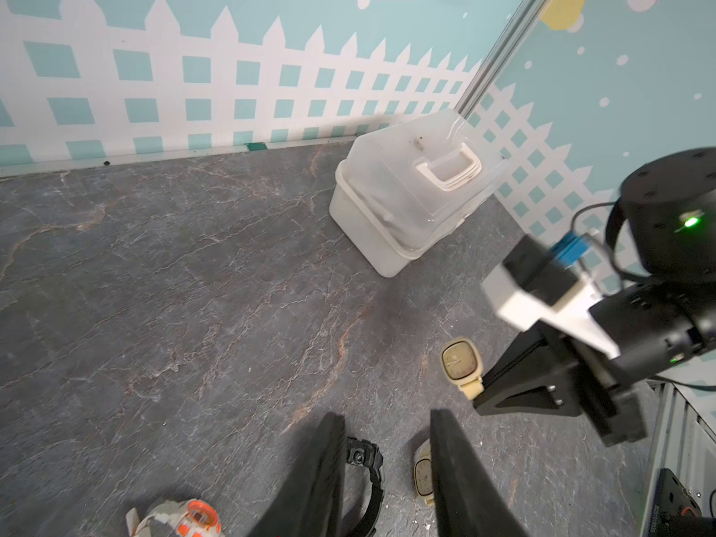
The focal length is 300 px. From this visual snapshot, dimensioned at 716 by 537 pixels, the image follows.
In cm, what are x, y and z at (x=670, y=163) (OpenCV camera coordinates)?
(20.4, -6.4, 17.6)

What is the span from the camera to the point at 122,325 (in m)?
0.29

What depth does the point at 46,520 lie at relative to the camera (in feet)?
0.74

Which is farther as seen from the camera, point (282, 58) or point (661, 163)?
point (282, 58)

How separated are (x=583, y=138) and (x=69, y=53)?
80.1 cm

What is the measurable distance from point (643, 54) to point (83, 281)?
2.838 feet

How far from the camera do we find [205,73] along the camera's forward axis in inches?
14.81

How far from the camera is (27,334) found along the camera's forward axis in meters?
0.27

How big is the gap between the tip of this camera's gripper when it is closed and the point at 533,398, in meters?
0.20

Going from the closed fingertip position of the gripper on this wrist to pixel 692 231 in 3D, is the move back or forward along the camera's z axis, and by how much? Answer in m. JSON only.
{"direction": "forward", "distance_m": 0.059}

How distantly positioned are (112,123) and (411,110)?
0.53 m

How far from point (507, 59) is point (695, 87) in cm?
34.2

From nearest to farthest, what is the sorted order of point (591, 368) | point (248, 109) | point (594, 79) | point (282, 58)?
point (591, 368) → point (282, 58) → point (248, 109) → point (594, 79)

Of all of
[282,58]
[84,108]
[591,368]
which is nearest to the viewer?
[591,368]

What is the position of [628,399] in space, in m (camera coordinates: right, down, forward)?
(0.186, 0.084, 0.192)

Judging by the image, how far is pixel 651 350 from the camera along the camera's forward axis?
0.18 meters

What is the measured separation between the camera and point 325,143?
53.0cm

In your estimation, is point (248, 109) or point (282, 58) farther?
point (248, 109)

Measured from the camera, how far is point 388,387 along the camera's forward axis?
1.163 feet

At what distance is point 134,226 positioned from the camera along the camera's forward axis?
1.123 feet

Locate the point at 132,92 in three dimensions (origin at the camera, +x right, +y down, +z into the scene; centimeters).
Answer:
(-25.0, -18.5, 35.5)

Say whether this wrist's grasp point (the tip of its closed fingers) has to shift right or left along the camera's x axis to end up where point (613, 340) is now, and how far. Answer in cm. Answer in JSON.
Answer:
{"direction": "right", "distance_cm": 16.7}

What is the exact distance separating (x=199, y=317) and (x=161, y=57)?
268mm

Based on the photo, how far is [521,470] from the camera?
1.191 ft

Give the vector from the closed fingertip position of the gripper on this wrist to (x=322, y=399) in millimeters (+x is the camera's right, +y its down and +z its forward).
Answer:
(-44, 80, 226)

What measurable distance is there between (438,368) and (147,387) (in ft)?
1.02

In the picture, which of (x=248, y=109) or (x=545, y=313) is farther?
(x=248, y=109)
